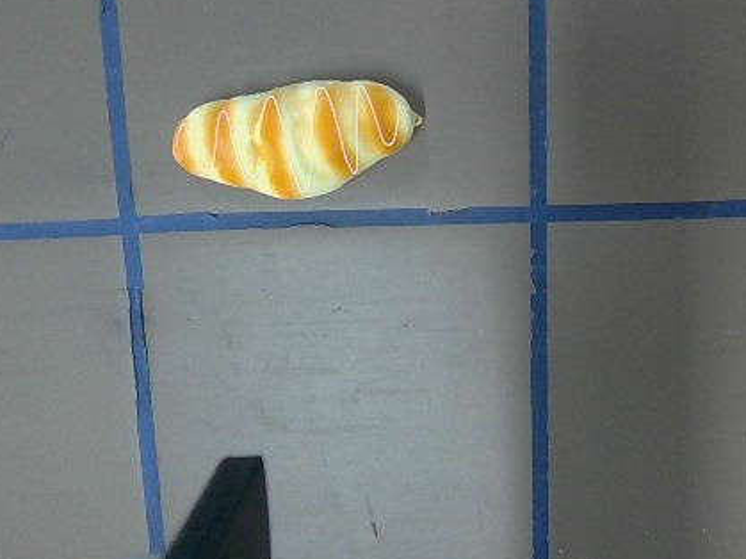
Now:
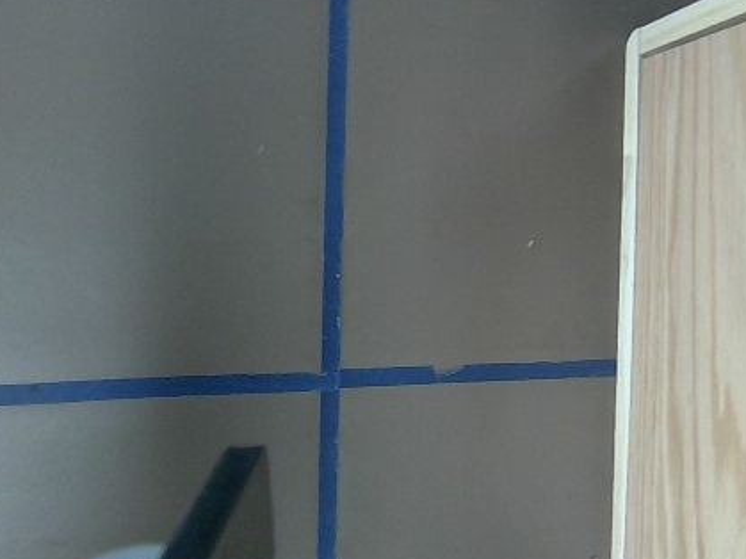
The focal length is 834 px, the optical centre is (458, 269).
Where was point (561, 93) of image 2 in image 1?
out of view
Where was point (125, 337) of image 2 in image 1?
out of view
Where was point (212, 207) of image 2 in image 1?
out of view
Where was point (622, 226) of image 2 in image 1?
out of view
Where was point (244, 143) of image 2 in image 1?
out of view
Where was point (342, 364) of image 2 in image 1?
out of view
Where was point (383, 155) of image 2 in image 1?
out of view
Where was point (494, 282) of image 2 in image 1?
out of view
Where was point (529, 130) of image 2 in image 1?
out of view
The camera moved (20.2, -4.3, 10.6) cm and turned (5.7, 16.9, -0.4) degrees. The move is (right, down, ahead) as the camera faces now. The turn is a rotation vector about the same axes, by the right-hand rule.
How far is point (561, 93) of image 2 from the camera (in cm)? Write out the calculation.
Same point in image 1: out of view, so can't triangulate
Depth by eye ≈ 44.7 cm
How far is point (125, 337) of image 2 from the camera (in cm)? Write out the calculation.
Same point in image 1: out of view, so can't triangulate
Depth by eye ≈ 40.3 cm
